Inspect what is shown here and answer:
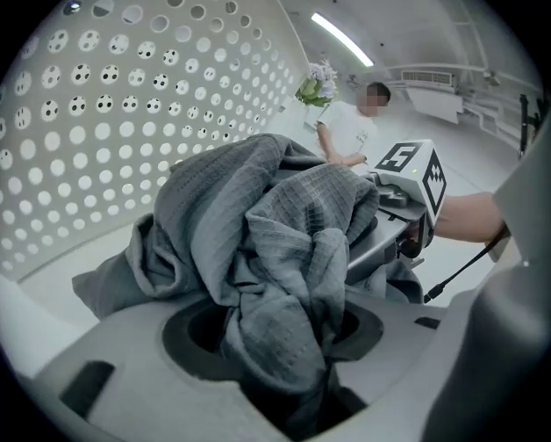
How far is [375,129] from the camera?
76.5cm

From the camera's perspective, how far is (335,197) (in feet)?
0.321

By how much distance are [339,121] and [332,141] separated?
0.548 ft

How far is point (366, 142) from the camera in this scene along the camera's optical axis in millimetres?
812

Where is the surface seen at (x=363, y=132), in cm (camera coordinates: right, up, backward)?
(66.8, 66.8, -78.3)

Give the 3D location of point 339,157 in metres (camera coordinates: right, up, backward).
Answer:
(0.481, 0.470, -0.877)

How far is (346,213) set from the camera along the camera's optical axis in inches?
3.86

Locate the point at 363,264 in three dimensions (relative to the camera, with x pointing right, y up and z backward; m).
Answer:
(0.075, -0.037, -0.098)

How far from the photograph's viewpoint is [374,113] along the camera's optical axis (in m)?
0.712

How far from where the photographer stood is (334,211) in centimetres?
9.7

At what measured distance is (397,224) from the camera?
0.349ft

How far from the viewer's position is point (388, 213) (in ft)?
0.407

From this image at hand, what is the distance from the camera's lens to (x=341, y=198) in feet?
0.321
